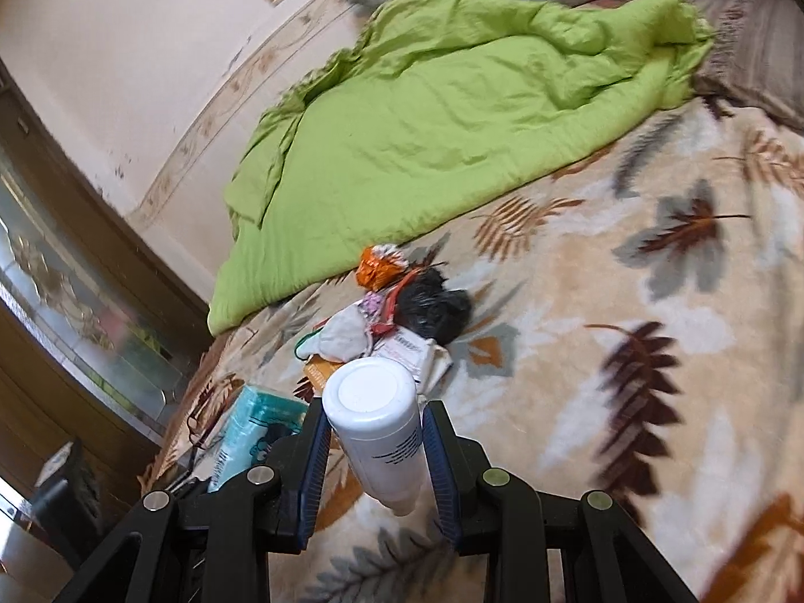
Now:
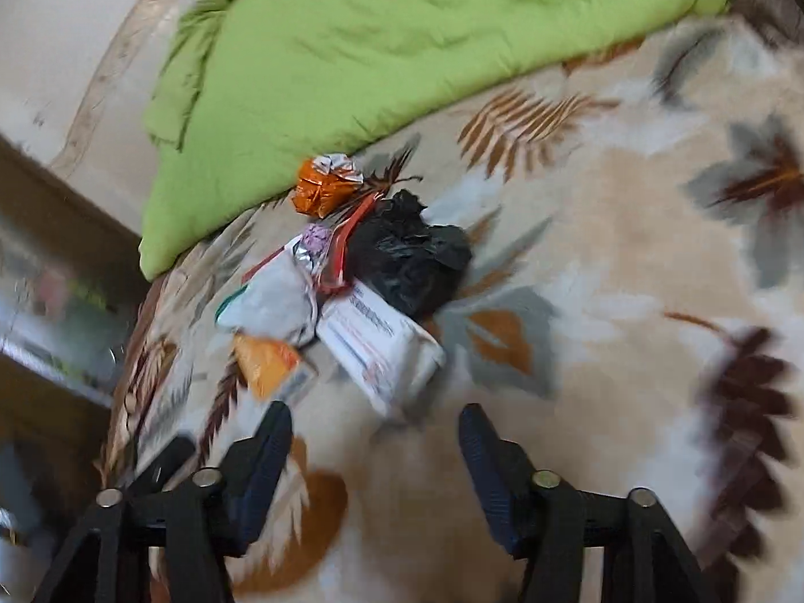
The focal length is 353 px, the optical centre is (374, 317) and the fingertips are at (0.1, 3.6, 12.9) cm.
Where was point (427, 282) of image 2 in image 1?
[442, 315]
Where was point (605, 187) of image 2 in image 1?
[557, 260]
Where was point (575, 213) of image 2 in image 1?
[535, 277]
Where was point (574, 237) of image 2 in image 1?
[533, 291]
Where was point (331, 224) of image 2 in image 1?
[383, 293]
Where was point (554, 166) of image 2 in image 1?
[529, 250]
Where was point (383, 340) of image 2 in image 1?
[414, 356]
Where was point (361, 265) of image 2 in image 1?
[404, 314]
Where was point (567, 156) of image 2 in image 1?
[536, 243]
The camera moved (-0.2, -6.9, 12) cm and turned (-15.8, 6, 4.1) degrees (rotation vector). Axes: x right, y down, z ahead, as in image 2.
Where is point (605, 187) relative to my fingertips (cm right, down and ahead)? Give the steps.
In image 1: (557, 260)
Lens distortion: too large to triangulate
Depth: about 16.3 cm
Right of the camera: about 13.5 cm
Down from the camera: about -7.6 cm
Offset = (right, down, depth) - fingertips = (13.5, -7.6, 16.3) - (0.1, 3.6, 12.9) = (13.4, -11.2, 3.4) cm
Would the fingertips close on that exact spot? no
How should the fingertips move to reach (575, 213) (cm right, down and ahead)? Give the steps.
In image 1: (535, 277)
Lens distortion: too large to triangulate
Depth: about 17.3 cm
Right of the camera: about 11.7 cm
Down from the camera: about -6.0 cm
Offset = (right, down, depth) - fingertips = (11.7, -6.0, 17.3) - (0.1, 3.6, 12.9) = (11.6, -9.6, 4.4) cm
Would the fingertips close on that exact spot? no
